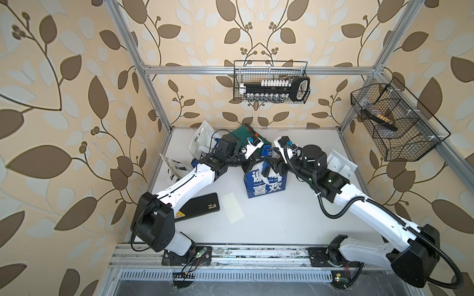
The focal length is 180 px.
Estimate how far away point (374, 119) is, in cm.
75.3
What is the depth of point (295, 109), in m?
1.14
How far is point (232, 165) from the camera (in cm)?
68.7
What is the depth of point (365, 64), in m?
0.92
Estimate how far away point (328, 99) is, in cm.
109.5
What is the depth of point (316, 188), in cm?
53.4
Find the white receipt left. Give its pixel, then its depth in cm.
(234, 212), 88.1 cm
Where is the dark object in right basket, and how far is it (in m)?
(374, 118), 0.752 m
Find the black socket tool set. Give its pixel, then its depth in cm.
(296, 89), 82.8 cm
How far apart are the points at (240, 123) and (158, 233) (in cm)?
90.4
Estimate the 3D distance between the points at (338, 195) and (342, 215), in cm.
5.2
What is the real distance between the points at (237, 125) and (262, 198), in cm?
53.3
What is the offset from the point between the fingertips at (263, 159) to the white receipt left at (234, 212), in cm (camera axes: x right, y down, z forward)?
-12.9, 26.3, 10.2
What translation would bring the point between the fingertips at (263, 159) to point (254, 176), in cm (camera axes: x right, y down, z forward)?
-3.6, 8.2, 5.4
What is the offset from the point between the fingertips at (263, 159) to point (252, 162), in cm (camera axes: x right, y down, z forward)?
-5.4, 0.4, -9.1
